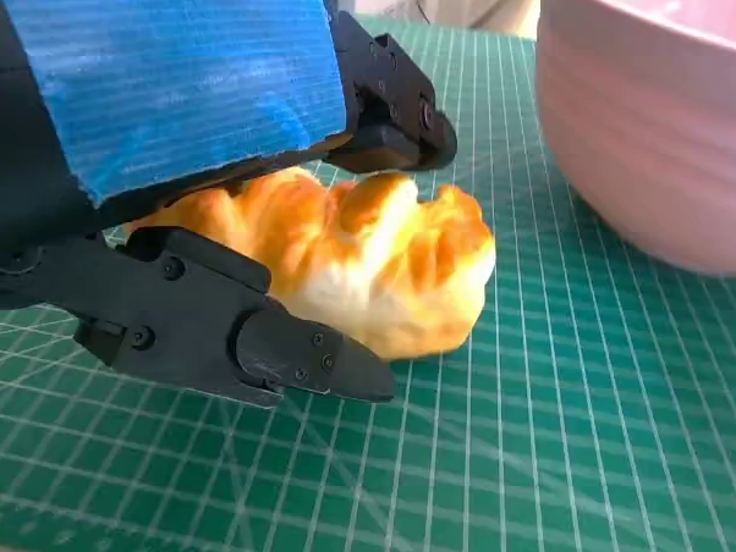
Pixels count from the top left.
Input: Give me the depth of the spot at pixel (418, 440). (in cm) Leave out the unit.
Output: 14.0
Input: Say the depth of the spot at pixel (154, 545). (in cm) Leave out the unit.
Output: 11.3
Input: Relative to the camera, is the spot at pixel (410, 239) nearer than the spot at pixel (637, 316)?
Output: yep
